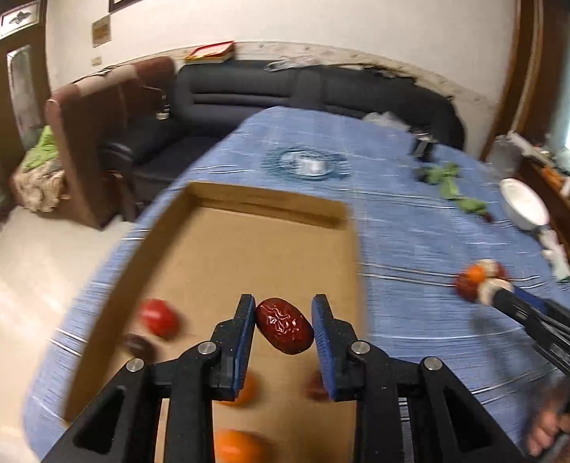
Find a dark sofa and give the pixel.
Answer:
[245,87]

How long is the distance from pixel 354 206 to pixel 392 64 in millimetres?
1384

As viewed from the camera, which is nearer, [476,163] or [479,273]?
[479,273]

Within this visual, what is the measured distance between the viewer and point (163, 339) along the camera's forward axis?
0.569ft

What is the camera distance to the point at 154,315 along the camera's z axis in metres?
0.165

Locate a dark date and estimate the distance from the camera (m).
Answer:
[139, 345], 0.150 m

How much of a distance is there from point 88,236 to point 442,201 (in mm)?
1791

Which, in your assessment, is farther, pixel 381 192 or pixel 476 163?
pixel 476 163

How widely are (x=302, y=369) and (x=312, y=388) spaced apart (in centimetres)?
1.9

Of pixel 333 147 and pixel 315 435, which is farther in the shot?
pixel 333 147

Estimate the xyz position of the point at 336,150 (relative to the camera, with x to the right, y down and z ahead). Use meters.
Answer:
(0.105, -0.166, 0.468)

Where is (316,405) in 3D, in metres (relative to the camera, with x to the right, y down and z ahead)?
(0.024, 0.131, 0.148)

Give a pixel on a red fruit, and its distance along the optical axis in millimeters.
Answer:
(159, 318), 166 millimeters

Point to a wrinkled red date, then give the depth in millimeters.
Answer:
(285, 331), 110 millimeters

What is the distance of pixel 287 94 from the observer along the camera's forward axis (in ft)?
3.883

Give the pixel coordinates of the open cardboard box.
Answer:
[269, 208]

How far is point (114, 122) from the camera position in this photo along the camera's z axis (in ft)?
3.411

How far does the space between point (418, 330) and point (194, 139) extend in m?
1.452

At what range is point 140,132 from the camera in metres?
1.108

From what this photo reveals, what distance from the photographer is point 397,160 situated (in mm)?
469

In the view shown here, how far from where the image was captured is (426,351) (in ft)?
0.601

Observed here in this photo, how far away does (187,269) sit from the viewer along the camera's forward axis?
0.754ft

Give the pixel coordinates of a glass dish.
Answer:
[305, 164]
